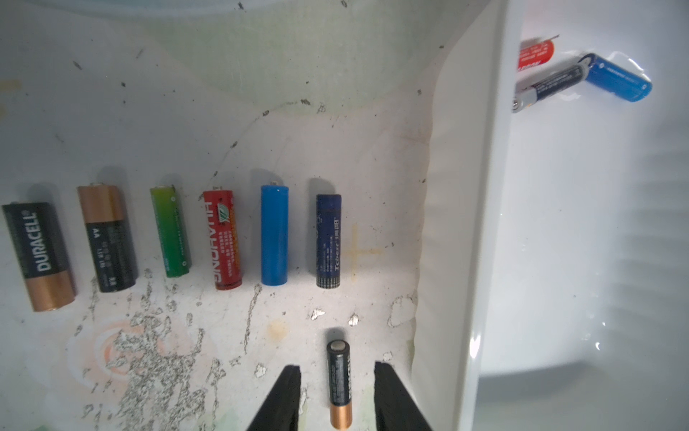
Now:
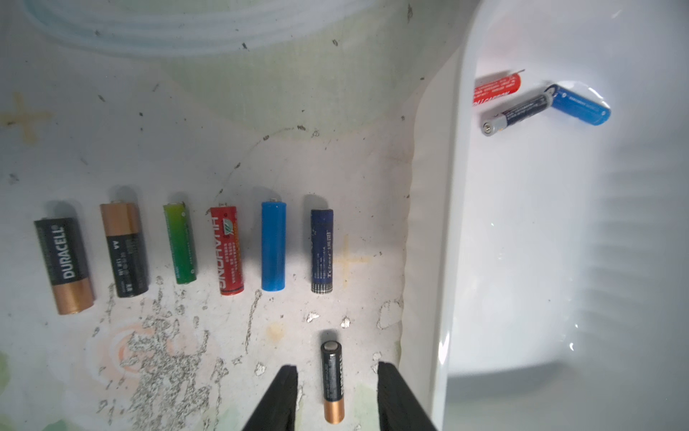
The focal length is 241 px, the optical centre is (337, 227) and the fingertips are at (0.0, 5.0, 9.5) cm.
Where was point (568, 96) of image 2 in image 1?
[606, 67]
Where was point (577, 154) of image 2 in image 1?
[612, 134]
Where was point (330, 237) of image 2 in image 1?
[338, 226]
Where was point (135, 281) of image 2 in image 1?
[119, 274]
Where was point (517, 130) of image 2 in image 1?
[546, 107]
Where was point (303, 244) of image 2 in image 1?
[308, 233]
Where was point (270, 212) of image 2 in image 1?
[271, 197]
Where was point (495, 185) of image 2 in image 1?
[521, 168]
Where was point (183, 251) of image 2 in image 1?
[173, 241]
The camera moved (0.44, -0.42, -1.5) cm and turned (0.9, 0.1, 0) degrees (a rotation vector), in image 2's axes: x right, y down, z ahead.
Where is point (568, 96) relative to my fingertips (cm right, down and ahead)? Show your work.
Same point in image 1: (606, 67)
Lens distortion: small
Corrected for the turn = (606, 67) rotated by (-0.9, -0.1, 0) degrees = (602, 73)
Parallax in x = 602 - 568 = 34 px
Pixels from centre = 602 - 337 = 265 px
Depth = (focal length * move right - pixels from centre * move ahead) / parallax = (241 * 0.44 - 265 * (-1.5)) / 34 = (106.04 - (-397.5)) / 34 = 503.54 / 34 = 14.8 cm
Right of the camera ≈ 14.2 cm
Down from the camera ≈ -7.5 cm
Offset = (right, down, depth) - fingertips = (14.2, -7.5, 14.8) - (0.0, 5.0, 9.5) = (14.2, -12.5, 5.3) cm
Between the fingers? no
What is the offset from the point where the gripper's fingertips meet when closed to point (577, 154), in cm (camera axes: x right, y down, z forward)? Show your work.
Same point in image 1: (612, 134)
Lens distortion: small
Corrected for the turn = (612, 134) rotated by (-0.9, -0.1, 0) degrees = (609, 139)
Parallax in x = 609 - 577 = 32 px
Pixels from centre = 609 - 337 = 272 px
Depth = (focal length * move right - pixels from centre * move ahead) / parallax = (241 * 0.44 - 272 * (-1.5)) / 32 = (106.04 - (-408)) / 32 = 514.04 / 32 = 16.1 cm
Right of the camera ≈ 16.0 cm
Down from the camera ≈ -4.6 cm
Offset = (right, down, depth) - fingertips = (16.0, -4.6, 16.1) - (0.0, 5.0, 9.5) = (16.0, -9.6, 6.6) cm
Between the fingers? no
